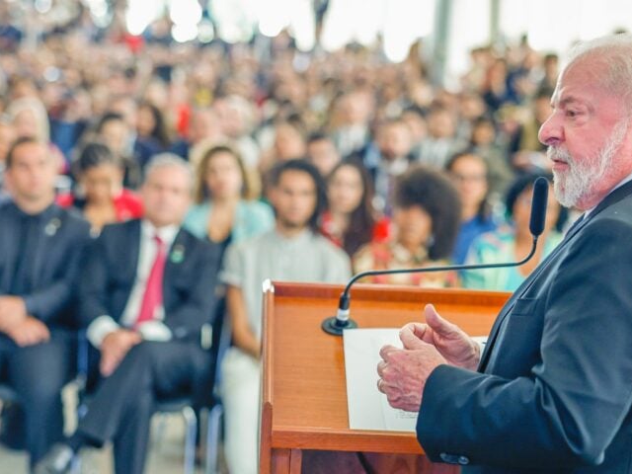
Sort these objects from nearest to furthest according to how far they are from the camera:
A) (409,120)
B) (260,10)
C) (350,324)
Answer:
(350,324) → (409,120) → (260,10)

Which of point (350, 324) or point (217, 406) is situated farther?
point (217, 406)

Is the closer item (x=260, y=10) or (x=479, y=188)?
(x=479, y=188)

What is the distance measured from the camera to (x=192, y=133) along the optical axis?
5.89m

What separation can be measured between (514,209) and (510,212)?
8 centimetres

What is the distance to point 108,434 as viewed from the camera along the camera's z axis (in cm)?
278

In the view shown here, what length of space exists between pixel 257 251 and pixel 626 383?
2313 mm

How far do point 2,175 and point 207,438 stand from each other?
2.36m

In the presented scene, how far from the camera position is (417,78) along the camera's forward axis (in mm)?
10046

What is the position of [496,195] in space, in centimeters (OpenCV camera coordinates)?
(101, -24, 507)

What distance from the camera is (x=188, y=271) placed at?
327cm

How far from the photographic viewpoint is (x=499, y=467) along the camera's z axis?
1255mm

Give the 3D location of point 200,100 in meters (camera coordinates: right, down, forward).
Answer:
(-1.17, -1.39, 9.20)

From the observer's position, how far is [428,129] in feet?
21.8

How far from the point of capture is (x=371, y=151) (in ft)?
19.6

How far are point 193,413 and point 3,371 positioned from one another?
653 millimetres

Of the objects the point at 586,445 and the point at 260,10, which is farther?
the point at 260,10

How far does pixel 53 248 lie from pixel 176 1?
54.7ft

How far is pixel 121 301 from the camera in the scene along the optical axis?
327 cm

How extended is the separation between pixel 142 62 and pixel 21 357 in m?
9.53

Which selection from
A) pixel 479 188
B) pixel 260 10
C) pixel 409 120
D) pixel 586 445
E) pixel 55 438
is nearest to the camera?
pixel 586 445

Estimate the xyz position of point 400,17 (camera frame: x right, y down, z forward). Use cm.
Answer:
(173, -451, 1854)

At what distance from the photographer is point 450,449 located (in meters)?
1.19
